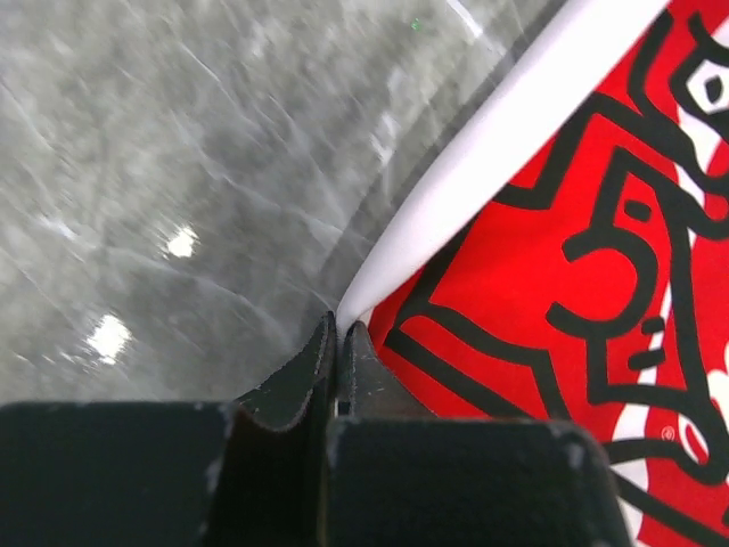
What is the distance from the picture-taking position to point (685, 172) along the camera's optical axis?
167 millimetres

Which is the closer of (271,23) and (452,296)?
(271,23)

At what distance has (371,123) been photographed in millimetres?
149

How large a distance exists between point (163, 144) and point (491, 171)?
0.101m

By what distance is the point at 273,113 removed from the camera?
0.460 ft

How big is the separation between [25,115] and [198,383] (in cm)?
9.3

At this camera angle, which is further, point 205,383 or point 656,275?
point 656,275

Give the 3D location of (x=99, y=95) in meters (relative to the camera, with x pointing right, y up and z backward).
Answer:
(-0.076, 0.052, -0.127)

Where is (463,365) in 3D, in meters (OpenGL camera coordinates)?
(0.035, -0.031, -0.158)

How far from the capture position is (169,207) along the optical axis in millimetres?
137

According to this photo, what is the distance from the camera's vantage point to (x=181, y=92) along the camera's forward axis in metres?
0.132

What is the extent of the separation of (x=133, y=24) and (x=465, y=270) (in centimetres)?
12.7

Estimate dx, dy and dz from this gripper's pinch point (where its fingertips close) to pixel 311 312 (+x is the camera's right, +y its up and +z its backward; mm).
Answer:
(-12, 5, -5)

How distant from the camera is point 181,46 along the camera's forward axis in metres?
0.130

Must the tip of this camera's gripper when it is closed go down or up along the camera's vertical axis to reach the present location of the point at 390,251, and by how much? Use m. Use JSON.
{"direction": "up", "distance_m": 0.026}

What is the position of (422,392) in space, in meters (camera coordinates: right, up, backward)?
(0.021, -0.040, -0.155)

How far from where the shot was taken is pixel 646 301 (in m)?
0.176

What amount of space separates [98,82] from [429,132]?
10.3 cm

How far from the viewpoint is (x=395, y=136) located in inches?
5.97

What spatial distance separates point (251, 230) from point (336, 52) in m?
0.063

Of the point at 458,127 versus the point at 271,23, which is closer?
the point at 271,23

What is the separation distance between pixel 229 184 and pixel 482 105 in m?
0.085

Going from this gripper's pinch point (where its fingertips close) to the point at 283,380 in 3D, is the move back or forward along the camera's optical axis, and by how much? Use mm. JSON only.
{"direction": "back", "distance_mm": 57}

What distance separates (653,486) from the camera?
19.0cm

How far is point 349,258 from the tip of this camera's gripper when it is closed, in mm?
25
